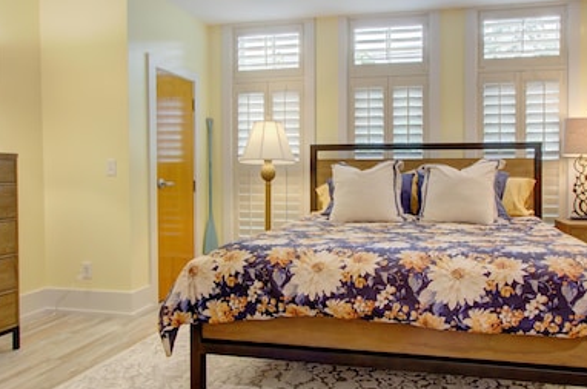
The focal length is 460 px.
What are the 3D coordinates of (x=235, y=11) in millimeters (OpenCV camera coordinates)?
(-526, -1719, 4298)

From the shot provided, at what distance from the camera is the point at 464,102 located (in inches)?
158

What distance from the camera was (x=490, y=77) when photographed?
3943mm

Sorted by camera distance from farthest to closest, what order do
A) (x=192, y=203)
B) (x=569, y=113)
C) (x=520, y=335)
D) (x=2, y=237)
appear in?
(x=192, y=203) > (x=569, y=113) > (x=2, y=237) > (x=520, y=335)

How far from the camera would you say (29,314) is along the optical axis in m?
3.76

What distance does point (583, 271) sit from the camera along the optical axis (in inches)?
71.3

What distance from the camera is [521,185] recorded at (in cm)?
357

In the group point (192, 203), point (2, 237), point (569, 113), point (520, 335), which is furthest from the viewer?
point (192, 203)

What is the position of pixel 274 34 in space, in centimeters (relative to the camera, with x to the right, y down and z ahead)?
(-18, -162, 459)

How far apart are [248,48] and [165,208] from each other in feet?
6.01

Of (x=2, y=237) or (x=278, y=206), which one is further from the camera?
(x=278, y=206)

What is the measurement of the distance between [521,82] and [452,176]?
4.48ft

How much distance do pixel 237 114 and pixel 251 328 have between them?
284 cm

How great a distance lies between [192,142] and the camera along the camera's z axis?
448 centimetres

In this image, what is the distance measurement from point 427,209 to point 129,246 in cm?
228

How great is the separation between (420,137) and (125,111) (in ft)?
8.24

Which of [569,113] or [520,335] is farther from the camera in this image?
[569,113]

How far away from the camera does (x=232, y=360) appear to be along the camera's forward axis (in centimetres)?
279

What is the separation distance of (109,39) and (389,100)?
2400 millimetres

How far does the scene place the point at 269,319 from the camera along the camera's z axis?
88.5 inches

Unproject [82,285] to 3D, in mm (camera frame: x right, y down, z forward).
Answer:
(-1649, 710, 3828)

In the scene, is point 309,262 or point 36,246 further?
point 36,246

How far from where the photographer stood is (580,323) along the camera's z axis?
1784 mm
